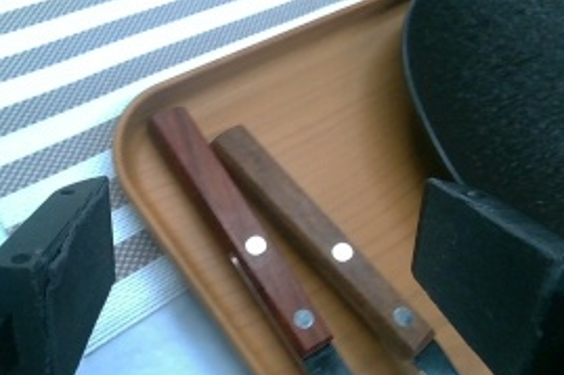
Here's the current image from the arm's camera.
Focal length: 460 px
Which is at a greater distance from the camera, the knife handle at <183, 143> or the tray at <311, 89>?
The tray.
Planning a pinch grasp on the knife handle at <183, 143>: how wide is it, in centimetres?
1.4 cm.
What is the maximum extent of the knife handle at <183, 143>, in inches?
3.8 in.
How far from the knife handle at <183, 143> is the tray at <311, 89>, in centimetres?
7.3 cm.
